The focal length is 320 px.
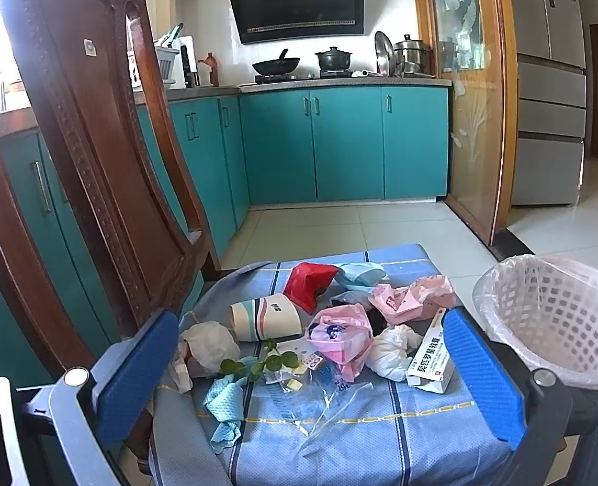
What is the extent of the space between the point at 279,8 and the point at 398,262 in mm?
2052

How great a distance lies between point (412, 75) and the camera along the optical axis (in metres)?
1.78

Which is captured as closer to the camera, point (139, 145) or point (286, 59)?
point (139, 145)

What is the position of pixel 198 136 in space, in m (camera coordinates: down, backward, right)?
(-0.424, -1.205, -0.410)

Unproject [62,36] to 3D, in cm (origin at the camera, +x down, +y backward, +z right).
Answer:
(-21.0, -21.5, -25.4)

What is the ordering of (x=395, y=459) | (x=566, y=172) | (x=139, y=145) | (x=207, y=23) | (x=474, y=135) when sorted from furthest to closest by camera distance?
(x=207, y=23) → (x=566, y=172) → (x=474, y=135) → (x=139, y=145) → (x=395, y=459)

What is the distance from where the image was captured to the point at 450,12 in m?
1.41

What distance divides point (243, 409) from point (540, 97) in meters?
2.19

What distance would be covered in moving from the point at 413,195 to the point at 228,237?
1182mm

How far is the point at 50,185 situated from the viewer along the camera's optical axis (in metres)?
0.47

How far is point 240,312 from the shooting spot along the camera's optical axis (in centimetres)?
41.9

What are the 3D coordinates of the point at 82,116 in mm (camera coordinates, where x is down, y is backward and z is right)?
(-128, -262, -229)

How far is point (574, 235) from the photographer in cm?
137.5

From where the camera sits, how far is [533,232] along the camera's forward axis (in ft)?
4.85

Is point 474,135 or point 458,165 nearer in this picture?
point 474,135

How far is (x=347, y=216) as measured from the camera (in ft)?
6.13

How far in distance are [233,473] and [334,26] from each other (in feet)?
7.95

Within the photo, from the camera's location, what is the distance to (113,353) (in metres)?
0.08

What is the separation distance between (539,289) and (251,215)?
1762 mm

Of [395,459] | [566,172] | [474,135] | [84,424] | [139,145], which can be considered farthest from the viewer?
[566,172]

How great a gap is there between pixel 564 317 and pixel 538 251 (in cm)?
118.2

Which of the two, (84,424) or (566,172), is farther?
(566,172)

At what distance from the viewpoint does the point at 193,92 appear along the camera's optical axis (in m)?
1.10
